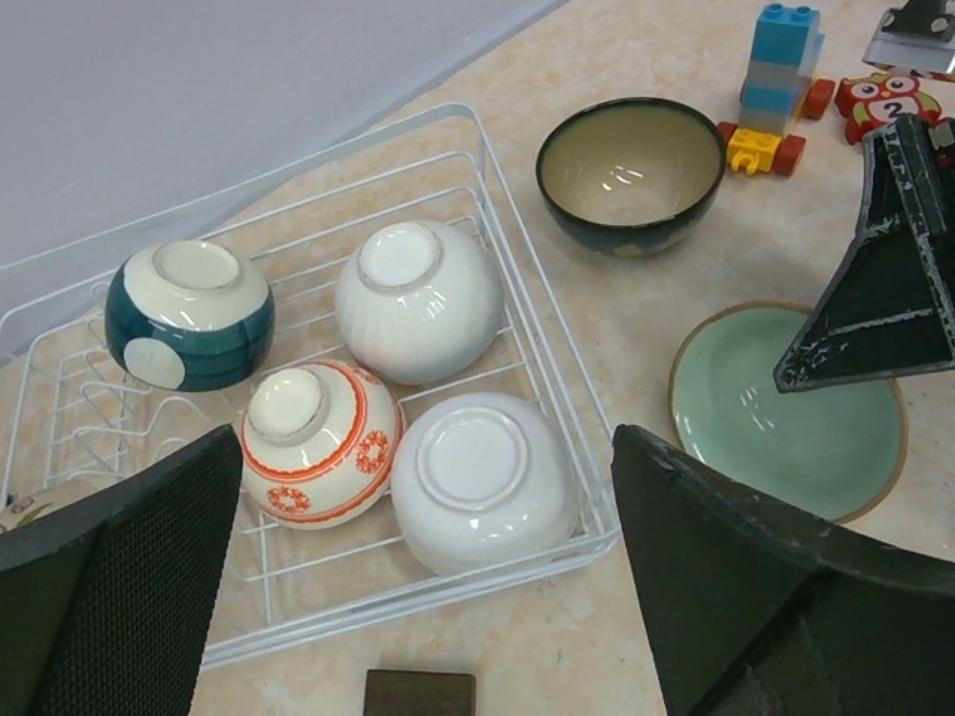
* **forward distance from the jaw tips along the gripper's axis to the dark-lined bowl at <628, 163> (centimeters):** 33.5
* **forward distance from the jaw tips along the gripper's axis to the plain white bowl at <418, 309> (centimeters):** 19.7
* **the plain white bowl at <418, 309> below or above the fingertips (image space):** above
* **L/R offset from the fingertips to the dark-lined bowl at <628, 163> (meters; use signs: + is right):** 0.149
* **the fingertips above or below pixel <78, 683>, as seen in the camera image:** above
